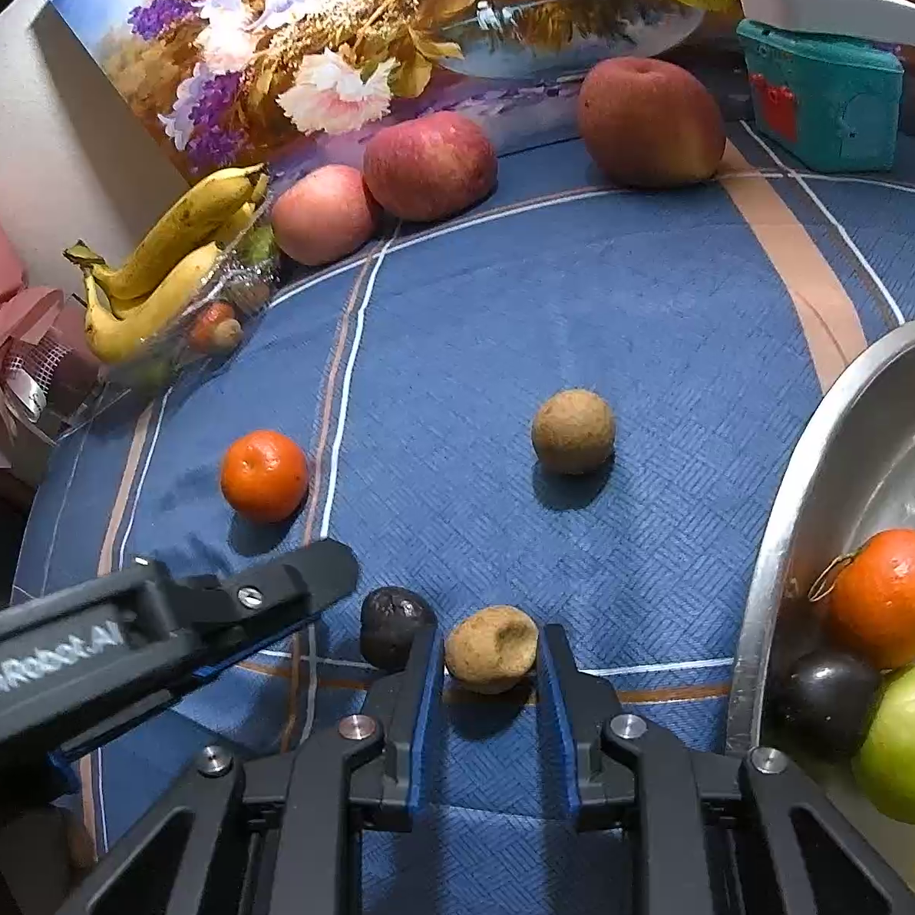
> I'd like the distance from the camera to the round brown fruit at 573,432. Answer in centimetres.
13.2
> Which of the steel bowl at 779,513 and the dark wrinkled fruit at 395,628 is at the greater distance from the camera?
dark wrinkled fruit
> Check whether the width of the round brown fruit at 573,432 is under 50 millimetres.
yes
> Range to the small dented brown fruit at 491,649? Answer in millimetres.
119
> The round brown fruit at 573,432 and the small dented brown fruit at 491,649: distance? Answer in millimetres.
64
